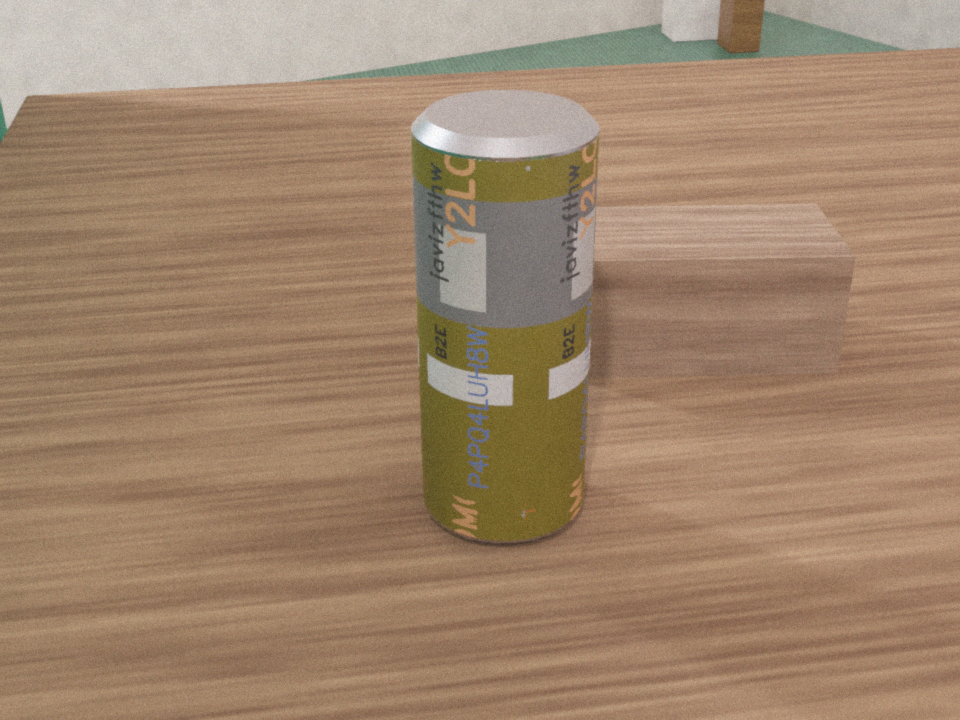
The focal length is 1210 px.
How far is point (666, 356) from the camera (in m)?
0.474
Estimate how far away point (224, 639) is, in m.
0.346
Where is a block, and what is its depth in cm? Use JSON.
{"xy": [717, 291], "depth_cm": 46.1}
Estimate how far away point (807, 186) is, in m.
0.663
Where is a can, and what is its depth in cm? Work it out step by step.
Location: (504, 309)
Opposite edges: (505, 90), (505, 545)
Span in the image = 545 - 90 = 455 px
Real span: about 13.9 cm
Depth = focal length * real span / span in the image = 1210 * 13.9 / 455 = 37.0 cm
